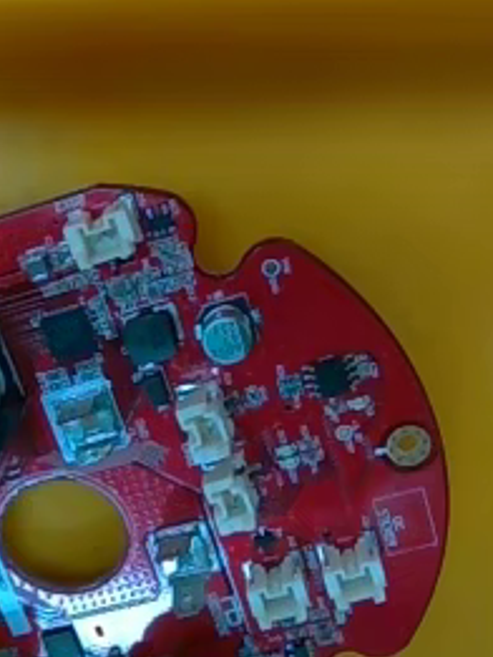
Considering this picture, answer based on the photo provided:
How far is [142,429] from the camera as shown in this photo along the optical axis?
0.13 meters

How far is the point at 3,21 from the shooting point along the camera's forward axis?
126 millimetres

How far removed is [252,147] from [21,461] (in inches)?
2.11

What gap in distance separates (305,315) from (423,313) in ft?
0.08

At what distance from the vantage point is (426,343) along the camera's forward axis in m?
0.15

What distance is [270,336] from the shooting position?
13.1cm

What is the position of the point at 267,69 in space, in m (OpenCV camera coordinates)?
(0.003, -0.034, 0.133)

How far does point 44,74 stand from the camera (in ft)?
0.42

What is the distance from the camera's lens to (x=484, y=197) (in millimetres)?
144

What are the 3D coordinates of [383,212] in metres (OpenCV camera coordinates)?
(0.019, -0.016, 0.141)

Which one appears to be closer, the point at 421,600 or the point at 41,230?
the point at 41,230

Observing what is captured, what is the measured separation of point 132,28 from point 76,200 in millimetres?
24

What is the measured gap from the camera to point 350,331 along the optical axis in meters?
0.13

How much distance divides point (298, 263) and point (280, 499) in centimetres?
3.4

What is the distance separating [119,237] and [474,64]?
55 mm

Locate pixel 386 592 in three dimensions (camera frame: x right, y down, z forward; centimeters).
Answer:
(2.0, 3.9, 14.5)

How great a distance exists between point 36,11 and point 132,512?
0.225ft

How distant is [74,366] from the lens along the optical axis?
13.0 centimetres

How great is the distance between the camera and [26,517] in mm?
142
